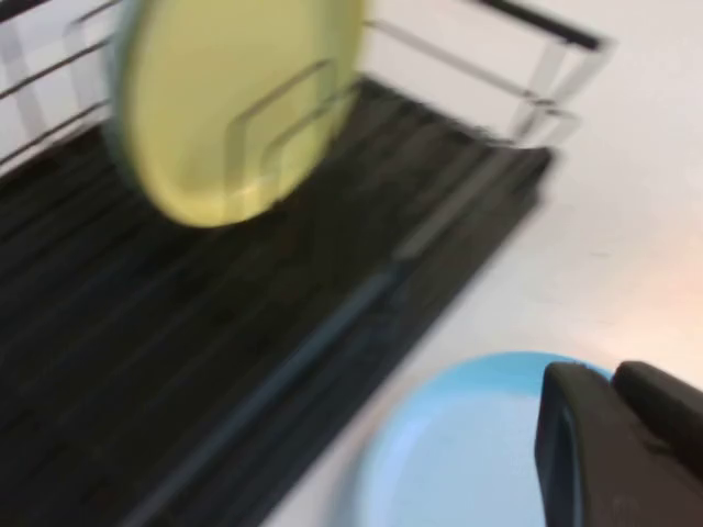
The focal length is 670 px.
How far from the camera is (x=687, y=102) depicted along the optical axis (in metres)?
0.549

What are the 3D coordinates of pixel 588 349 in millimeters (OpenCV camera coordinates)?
(145, 49, 415)

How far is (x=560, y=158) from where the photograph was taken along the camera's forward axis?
1.717ft

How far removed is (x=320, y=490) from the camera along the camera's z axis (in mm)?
373

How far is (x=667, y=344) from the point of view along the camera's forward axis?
0.412 meters

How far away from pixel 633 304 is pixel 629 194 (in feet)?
0.329

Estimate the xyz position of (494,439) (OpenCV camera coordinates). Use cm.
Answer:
(8.0, 9.7, 38.1)

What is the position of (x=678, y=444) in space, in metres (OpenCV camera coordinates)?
(0.042, 0.023, 0.088)

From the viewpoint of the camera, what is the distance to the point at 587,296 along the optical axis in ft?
1.445

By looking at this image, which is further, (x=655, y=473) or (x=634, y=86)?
(x=634, y=86)

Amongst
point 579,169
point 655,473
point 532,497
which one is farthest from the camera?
point 579,169

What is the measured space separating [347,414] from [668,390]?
290 millimetres

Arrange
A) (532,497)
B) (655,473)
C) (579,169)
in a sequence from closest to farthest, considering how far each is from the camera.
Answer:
(655,473) → (532,497) → (579,169)

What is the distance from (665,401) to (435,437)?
0.973 ft

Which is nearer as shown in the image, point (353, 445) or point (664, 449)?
point (664, 449)

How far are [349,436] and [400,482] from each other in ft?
0.132

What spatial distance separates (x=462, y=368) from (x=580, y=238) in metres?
0.142

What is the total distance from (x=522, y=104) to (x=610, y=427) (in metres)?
0.518

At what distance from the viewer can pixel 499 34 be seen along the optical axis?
0.639 m

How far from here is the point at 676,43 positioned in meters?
0.601

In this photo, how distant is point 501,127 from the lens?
555mm

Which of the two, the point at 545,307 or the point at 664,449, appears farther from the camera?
the point at 545,307

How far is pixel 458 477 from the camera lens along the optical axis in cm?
37.0
